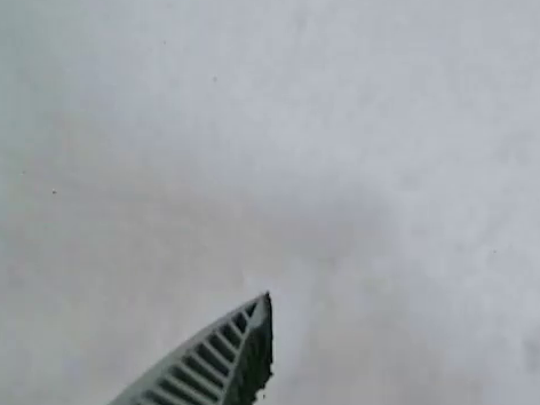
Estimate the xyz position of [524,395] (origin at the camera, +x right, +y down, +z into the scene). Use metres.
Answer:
(0.083, 0.063, 0.163)

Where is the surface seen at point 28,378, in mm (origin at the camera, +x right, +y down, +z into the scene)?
(-77, 56, 169)

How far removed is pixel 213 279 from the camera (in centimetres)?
17.2

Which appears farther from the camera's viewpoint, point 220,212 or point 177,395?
point 220,212

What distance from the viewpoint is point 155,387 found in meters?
0.09

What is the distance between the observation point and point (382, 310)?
16.8cm

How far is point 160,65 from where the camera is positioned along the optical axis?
187 mm

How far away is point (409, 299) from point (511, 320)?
3.5 cm

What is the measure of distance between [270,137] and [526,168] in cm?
8.9

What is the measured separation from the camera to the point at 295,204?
176mm

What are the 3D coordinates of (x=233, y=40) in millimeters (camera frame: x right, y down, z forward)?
(-13, -58, 188)

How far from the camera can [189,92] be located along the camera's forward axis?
18.5 centimetres

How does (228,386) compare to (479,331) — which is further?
(479,331)

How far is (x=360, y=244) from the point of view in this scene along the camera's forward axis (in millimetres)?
172

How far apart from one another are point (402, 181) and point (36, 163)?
0.12 metres

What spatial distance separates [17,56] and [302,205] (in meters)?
0.11

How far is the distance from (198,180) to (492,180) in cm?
10.1

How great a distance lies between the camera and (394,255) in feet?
0.56

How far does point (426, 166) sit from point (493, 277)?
44mm

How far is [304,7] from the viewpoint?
0.620 feet

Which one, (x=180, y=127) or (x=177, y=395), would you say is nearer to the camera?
(x=177, y=395)
